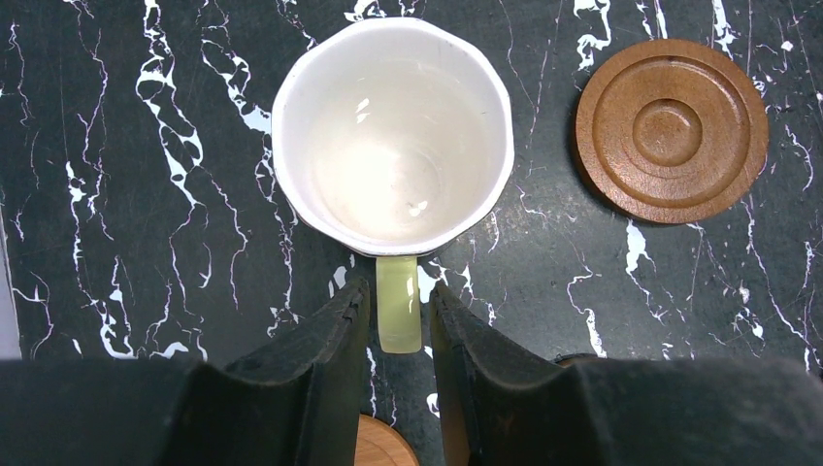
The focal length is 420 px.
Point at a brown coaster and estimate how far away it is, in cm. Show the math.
Location: (673, 123)
Edge pixels: (576, 131), (767, 131)
Size in pixels = 767 - 576 = 191 px
Real size ~ 10.9 cm
Distance = focal length * real size / size in pixels = 420 * 10.9 / 191 = 24.0 cm
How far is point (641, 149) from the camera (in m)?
0.246
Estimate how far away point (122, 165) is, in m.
0.265
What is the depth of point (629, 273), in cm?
24.7
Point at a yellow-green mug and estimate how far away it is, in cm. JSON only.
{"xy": [392, 140], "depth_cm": 17.9}
